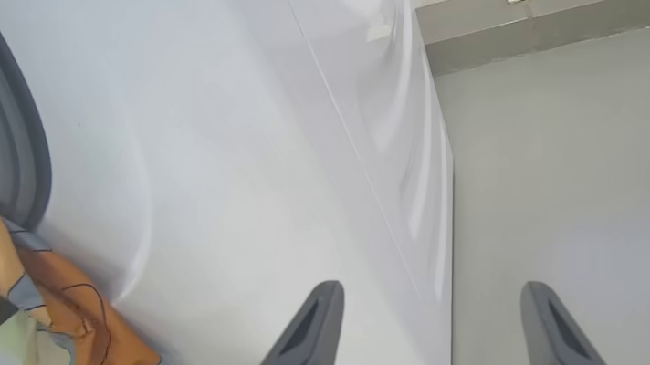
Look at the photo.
depth of pixel (93, 108) - 9.9 inches
pixel (191, 254) z distance from camera - 11.2 inches
pixel (571, 123) or pixel (240, 20) farther away - Pixel (571, 123)
camera depth of pixel (63, 328) - 13.1 inches
